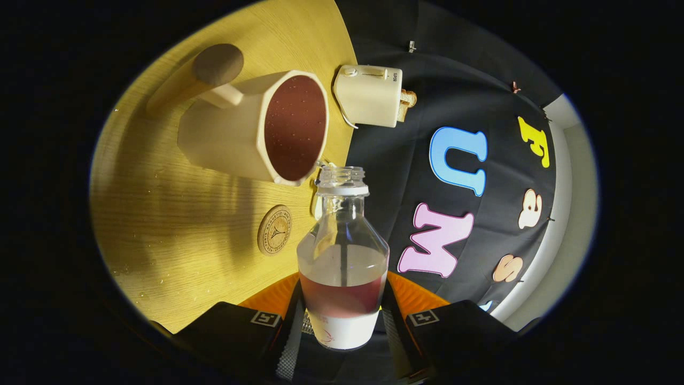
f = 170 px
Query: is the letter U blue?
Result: Yes, it's blue.
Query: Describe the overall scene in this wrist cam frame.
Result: A gripper is holding a clear bottle near a wood-grain surface, seen through a round fisheye view. On the surface are a cream vessel with a handle, a smaller cream object and a flat wooden disc. Colorful letters sit on black fabric to the right.
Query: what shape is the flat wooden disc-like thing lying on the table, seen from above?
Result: It's round.
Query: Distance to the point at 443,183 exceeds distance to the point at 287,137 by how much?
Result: Around 51.6 cm, I think.
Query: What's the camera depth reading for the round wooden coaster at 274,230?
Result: Maybe 25.4 cm.
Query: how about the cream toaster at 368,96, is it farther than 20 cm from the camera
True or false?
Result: true
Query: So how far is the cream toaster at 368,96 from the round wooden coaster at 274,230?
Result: Best guess: 37.7 cm.
